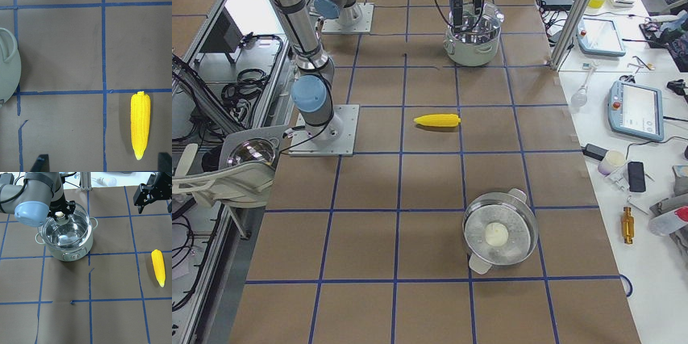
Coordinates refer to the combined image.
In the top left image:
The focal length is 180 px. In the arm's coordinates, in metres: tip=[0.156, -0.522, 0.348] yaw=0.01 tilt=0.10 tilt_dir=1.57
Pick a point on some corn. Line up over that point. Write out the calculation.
Corn: pixel (140, 123)
Going straight down, the gripper lands at: (94, 113)
Error right in the picture ≈ 0.117 m
Error up in the picture ≈ -0.026 m
Picture right, in the arm's axes = (cos(yaw), sin(yaw)) = (cos(0.01), sin(0.01)) = (1.000, 0.010)
Picture up, in the arm's axes = (-sin(yaw), cos(yaw)) = (-0.010, 1.000)
Move = error right × picture right + error up × picture up = 0.117 × (1.000, 0.010) + (-0.026) × (-0.010, 1.000) = (0.117, -0.025) m
Goal = tip + move = (0.156, -0.522) + (0.117, -0.025) = (0.273, -0.547) m
Length of the move = √(0.117² + (-0.025)²) = 0.120 m
Lined up to begin with (within 0.02 m)? 0.120 ≥ 0.02, so no
